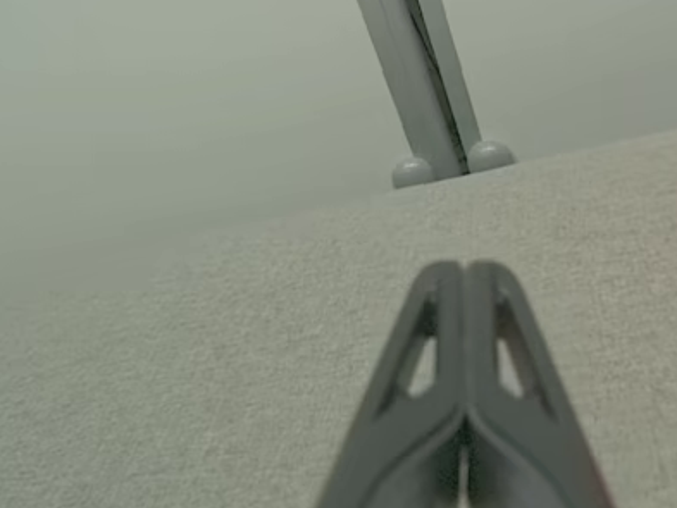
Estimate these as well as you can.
> In this image, which is closer: the spot at pixel column 414, row 164 or the spot at pixel column 183, row 359?
(a) the spot at pixel column 183, row 359
(b) the spot at pixel column 414, row 164
a
> As seen in the photo, which lies farther from the camera: the spot at pixel column 572, row 121 or the spot at pixel column 14, row 264?
(a) the spot at pixel column 14, row 264
(b) the spot at pixel column 572, row 121
a
> So how far away from us is the spot at pixel column 57, row 384 in this picture?
(a) 39.6cm
(b) 73.2cm
a
> Pick the nearer of the spot at pixel column 211, row 384 and the spot at pixel column 548, row 102.
(a) the spot at pixel column 211, row 384
(b) the spot at pixel column 548, row 102
a
> How far from the spot at pixel column 183, row 359 is the spot at pixel column 548, row 102?
(a) 44.9cm
(b) 27.7cm
a
